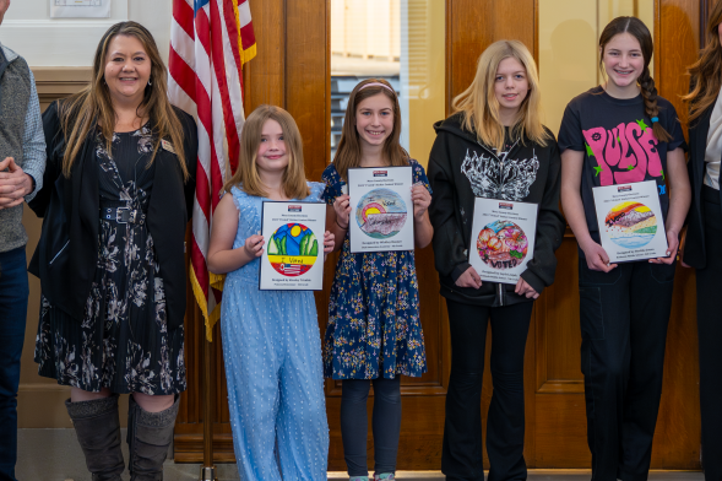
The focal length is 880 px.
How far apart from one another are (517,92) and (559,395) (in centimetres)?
135

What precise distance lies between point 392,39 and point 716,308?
1.69 metres

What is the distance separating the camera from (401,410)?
355 centimetres

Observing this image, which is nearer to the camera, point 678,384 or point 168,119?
point 168,119

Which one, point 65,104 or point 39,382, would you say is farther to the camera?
point 39,382

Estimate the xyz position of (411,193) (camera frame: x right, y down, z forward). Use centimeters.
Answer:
(18, -17, 315)

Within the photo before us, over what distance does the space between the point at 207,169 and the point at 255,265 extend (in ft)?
1.41

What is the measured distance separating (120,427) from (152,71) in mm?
1497

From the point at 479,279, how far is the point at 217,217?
96 centimetres

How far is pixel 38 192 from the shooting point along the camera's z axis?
10.3ft

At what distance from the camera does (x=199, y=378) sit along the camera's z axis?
3614 millimetres

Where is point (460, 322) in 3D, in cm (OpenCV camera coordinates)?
(37, 30, 323)

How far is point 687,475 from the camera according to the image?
358 cm

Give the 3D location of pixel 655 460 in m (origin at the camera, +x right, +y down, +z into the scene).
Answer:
(1.25, 0.93, 3.69)

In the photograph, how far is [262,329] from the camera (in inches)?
122

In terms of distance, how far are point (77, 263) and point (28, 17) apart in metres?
1.28

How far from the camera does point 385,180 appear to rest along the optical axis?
3114 mm

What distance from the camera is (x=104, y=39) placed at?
3.08 m

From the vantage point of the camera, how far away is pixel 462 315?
10.6 ft

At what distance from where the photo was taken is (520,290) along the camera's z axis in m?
3.13
